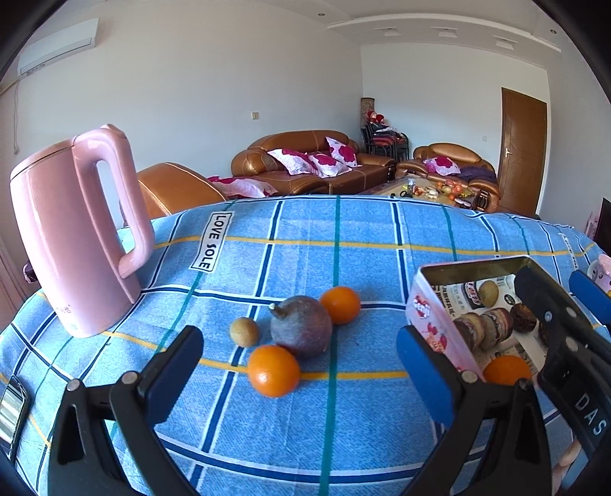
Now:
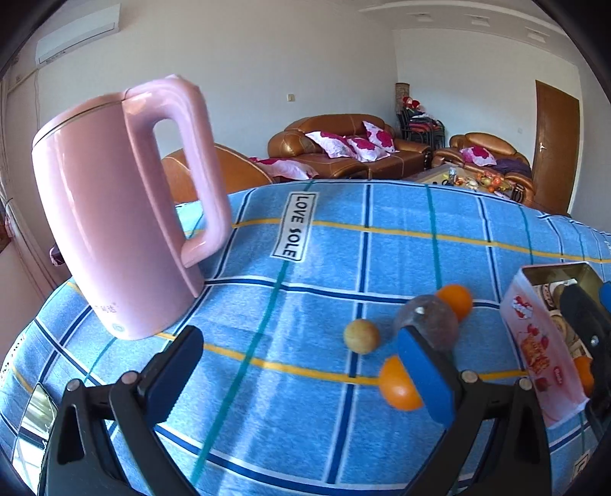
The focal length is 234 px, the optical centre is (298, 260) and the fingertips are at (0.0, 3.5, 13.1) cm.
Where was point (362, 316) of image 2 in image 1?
[254, 316]
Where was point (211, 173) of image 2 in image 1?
[134, 204]
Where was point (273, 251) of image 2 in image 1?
[192, 264]
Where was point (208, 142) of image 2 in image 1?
[130, 178]
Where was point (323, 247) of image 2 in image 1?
[231, 259]
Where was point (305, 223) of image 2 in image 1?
[220, 238]
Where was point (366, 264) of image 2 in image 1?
[265, 272]
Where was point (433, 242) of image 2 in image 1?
[334, 249]
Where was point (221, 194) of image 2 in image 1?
[143, 219]
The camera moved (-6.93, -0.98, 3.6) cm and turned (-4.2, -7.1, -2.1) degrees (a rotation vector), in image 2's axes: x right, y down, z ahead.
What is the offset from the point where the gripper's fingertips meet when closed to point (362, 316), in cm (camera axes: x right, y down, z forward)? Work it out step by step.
Same point in image 1: (254, 316)
Lens distortion: small
With the camera's turn undone = (254, 316) rotated by (4.2, 7.1, 2.1) degrees = (282, 296)
Parallax in x = 282 - 362 = -80 px
Pixels from centre = 282 - 298 = -16 px
Depth = (focal length * move right - pixels from centre * move ahead) / parallax = (234 * (-6.93) - (-16) * 3.6) / (-80) = (-1621.62 - (-57.6)) / (-80) = -1564.02 / (-80) = 19.6 cm
Right of the camera: about 5.6 cm
Down from the camera: about 4.8 cm
Offset = (right, down, depth) - fingertips = (5.6, 4.8, 19.6) - (0.0, 3.5, 13.1) = (5.6, 1.3, 6.5) cm
Between the fingers? no
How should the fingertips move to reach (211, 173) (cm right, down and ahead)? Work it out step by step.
Same point in image 1: (134, 204)
Lens distortion: too large to triangulate
Depth by eye: about 15.8 cm
Right of the camera: about -6.6 cm
Down from the camera: about -6.5 cm
Offset = (right, down, depth) - fingertips = (-6.6, -6.5, 15.8) - (0.0, 3.5, 13.1) = (-6.6, -10.0, 2.7) cm
Between the fingers? no
